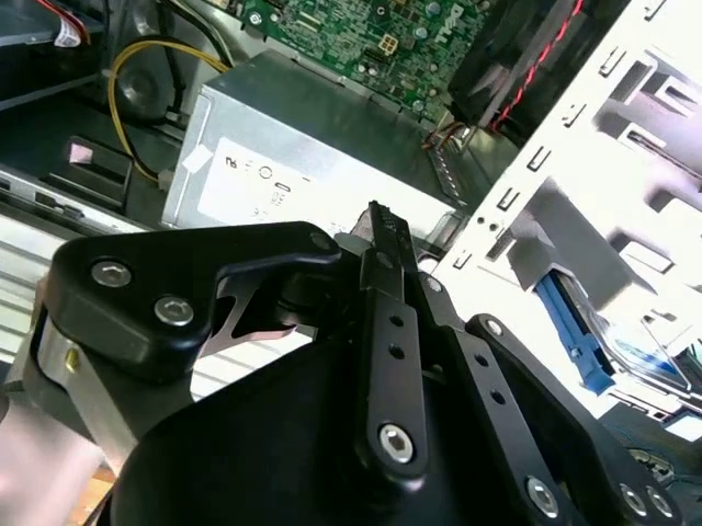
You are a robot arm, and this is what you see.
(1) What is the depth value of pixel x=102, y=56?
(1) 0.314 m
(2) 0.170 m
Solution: (1) 0.314 m
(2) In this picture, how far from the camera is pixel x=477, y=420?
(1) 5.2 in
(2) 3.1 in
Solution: (2) 3.1 in
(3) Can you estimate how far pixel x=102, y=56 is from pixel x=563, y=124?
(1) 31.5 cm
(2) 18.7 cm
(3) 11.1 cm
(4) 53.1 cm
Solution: (1) 31.5 cm
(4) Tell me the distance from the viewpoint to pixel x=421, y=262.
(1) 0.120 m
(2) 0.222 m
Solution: (2) 0.222 m
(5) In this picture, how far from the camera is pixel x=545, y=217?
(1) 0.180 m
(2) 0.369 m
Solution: (2) 0.369 m
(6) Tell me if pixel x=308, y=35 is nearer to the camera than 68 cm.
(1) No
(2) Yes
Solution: (2) Yes
